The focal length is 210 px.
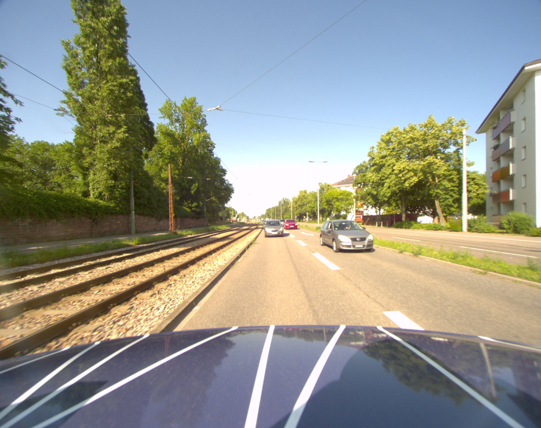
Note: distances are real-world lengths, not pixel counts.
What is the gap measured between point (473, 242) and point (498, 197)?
1715 centimetres

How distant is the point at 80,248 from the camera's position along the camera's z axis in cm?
1131

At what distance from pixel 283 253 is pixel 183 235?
13.9 metres

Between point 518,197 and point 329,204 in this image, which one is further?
point 329,204

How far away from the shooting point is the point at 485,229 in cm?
1774

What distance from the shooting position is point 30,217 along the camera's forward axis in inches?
512

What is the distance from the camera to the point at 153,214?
25.4 m

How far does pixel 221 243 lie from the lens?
49.2 feet

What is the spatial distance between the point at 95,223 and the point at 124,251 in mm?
8808

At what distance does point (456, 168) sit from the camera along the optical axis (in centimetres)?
2210

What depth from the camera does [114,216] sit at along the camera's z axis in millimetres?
19579

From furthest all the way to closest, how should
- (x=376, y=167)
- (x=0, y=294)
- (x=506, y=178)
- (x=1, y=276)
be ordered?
1. (x=376, y=167)
2. (x=506, y=178)
3. (x=1, y=276)
4. (x=0, y=294)

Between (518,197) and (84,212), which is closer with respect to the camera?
(84,212)

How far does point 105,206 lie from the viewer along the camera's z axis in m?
18.1

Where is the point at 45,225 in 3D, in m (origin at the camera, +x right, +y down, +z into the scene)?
(-14.65, 0.77, 13.73)

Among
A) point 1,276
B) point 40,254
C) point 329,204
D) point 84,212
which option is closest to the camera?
point 1,276

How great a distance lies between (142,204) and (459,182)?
33355 millimetres

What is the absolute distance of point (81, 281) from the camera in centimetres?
591

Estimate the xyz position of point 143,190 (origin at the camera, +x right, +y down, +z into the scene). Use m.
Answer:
(-13.71, -2.43, 22.68)

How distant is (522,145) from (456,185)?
6.28m

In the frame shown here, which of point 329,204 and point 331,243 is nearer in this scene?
point 331,243

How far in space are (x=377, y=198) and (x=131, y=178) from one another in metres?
32.0

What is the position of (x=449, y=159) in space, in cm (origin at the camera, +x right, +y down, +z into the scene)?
(1888, -565, 2205)
